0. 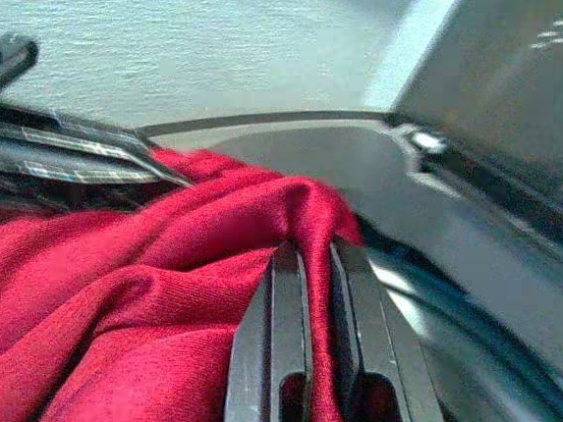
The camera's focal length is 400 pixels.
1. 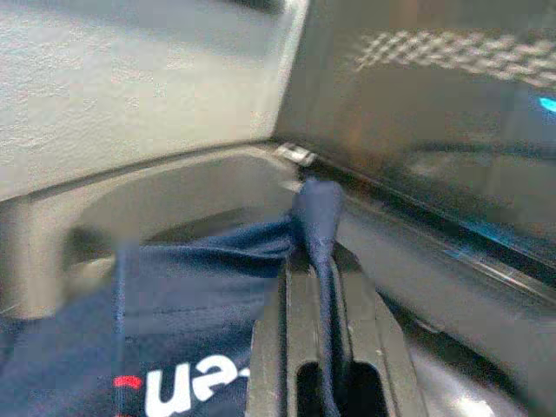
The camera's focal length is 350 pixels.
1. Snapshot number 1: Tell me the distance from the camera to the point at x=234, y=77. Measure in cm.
55.9cm
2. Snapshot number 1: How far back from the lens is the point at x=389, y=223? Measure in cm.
32.3cm
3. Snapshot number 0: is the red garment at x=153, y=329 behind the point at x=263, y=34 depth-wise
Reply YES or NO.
NO
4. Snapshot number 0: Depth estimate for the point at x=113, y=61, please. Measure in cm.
36.9cm
